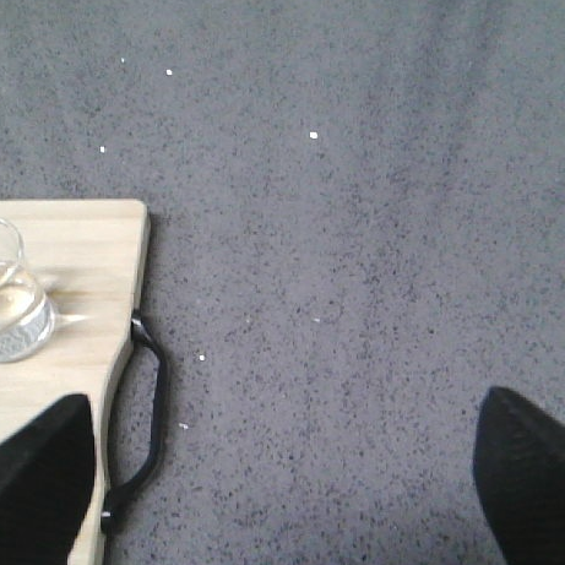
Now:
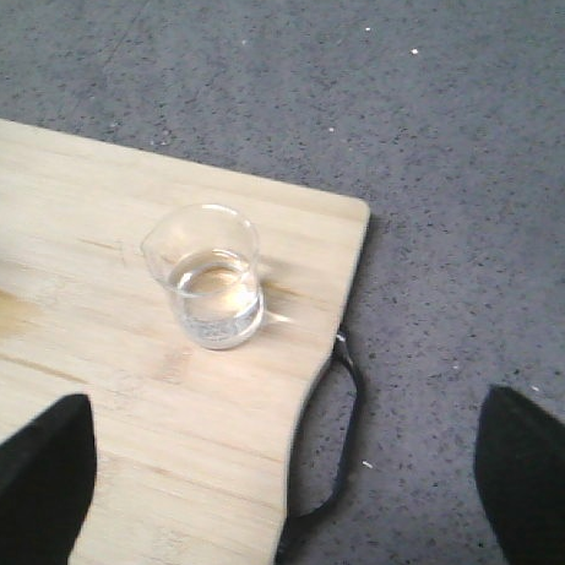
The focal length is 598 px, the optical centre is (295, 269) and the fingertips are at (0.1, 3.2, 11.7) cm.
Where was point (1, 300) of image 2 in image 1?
out of view
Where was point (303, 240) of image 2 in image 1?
[85, 245]
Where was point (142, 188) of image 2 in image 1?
out of view
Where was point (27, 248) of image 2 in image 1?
out of view
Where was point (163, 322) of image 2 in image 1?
out of view
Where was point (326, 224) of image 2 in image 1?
[106, 227]
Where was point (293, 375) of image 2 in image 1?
[93, 364]
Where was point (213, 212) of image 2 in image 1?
out of view
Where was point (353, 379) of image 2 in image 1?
[156, 355]
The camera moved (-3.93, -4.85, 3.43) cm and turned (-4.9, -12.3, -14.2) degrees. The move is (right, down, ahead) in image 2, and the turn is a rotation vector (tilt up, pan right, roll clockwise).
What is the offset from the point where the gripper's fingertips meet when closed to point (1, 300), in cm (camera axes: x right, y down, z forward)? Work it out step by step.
Match in image 1: out of view, so can't triangulate
Depth ~ 31.4 cm
Right of the camera ~ -15.2 cm
Down from the camera ~ 1.6 cm
From the fingertips = (right, down, depth) - fingertips = (-15.2, 1.6, 31.4) - (0.1, 3.2, 11.7) = (-15.3, -1.6, 19.7) cm
Would the fingertips close on that exact spot? no
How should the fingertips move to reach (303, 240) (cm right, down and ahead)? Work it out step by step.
Match in image 1: (85, 245)
Lens distortion: small
Without the rotation = (85, 245) rotated by (4.9, 12.3, 14.2) degrees = (236, 163)
Shift in y = 163 - 240 = -77 px
Pixels from centre = 163 - 269 = -106 px
Depth = (focal length * move down - pixels from centre * move ahead) / shift = (598 * (-4.85) - (-106) * 3.43) / (-77) = (-2900.3 - (-363.58)) / (-77) = -2536.72 / (-77) = 32.9 cm
Right of the camera = (x - centre x) * depth / focal length = (303 - 295) * 32.9 / 598 = 0.4 cm
Down from the camera = (y - centre y) * depth / focal length = (240 - 269) * 32.9 / 598 = -1.6 cm
From the fingertips = (right, down, depth) - fingertips = (0.4, -1.6, 32.9) - (0.1, 3.2, 11.7) = (0.3, -4.8, 21.2) cm
Would the fingertips close on that exact spot? no
